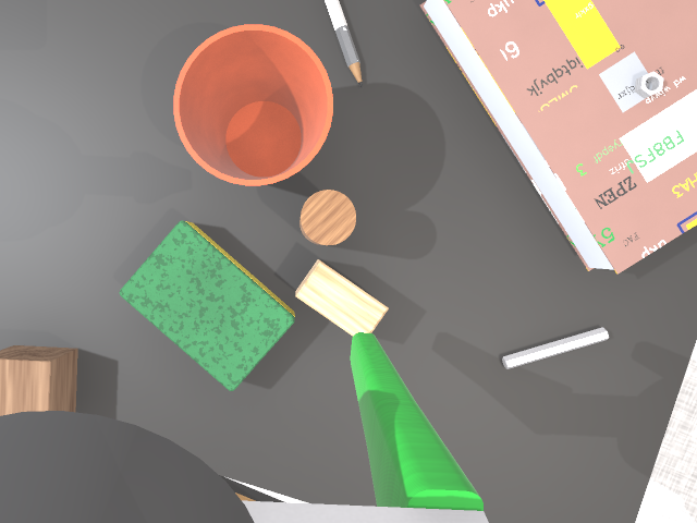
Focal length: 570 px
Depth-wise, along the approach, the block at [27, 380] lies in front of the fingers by 15.9 cm.
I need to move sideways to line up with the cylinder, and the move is 5.7 cm to the right.
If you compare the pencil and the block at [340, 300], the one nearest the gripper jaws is the block.
